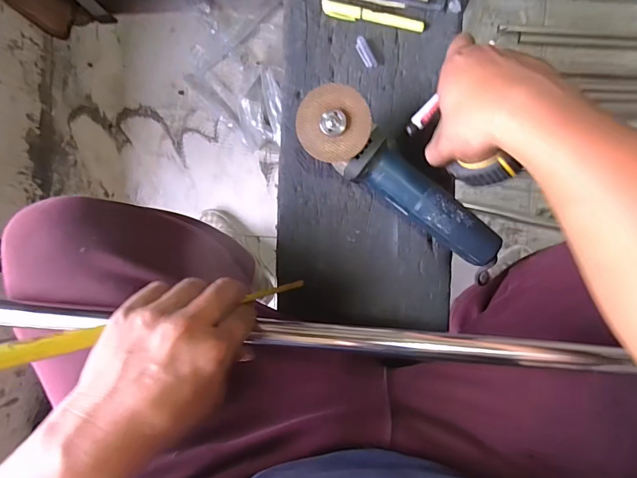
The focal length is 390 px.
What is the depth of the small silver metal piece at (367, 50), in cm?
54.2
